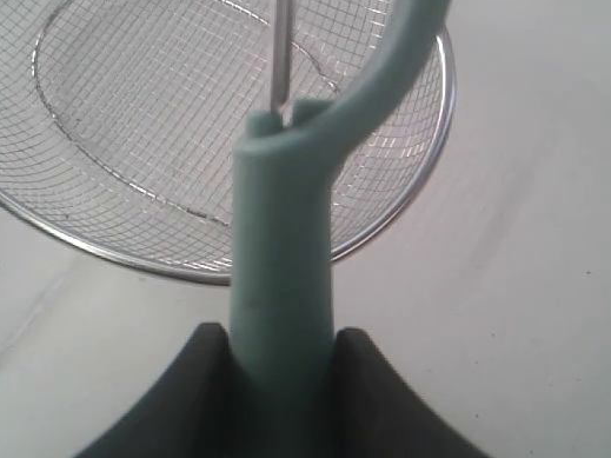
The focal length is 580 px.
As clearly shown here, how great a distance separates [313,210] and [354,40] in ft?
0.810

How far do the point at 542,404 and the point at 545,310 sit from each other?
0.044m

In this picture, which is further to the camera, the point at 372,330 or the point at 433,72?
the point at 372,330

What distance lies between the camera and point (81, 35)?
361 millimetres

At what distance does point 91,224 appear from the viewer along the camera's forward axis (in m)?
0.305

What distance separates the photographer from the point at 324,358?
0.106 m

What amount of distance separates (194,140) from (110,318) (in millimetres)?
110

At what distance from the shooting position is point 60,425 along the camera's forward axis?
0.977ft

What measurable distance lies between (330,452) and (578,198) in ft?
0.807

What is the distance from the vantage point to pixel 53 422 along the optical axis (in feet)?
0.980

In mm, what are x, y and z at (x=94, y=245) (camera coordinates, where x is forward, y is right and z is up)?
(251, -92, -7)

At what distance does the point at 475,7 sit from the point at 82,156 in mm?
245

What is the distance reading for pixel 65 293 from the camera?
31.8 cm

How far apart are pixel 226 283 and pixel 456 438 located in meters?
0.171

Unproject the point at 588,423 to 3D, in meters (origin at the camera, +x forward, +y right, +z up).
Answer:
(0.276, 0.129, -0.089)

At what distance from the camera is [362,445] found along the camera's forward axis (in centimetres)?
8.5

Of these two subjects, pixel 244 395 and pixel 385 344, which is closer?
pixel 244 395

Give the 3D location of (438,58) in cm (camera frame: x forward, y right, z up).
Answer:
(26.3, 5.9, 7.7)

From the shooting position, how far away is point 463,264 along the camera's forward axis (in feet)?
0.991

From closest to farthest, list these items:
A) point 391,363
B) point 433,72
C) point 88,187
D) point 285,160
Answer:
point 285,160 < point 433,72 < point 391,363 < point 88,187

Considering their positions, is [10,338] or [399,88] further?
[10,338]

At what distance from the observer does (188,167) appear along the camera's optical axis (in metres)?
0.329

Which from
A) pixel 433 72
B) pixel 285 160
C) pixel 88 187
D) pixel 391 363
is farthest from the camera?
pixel 88 187
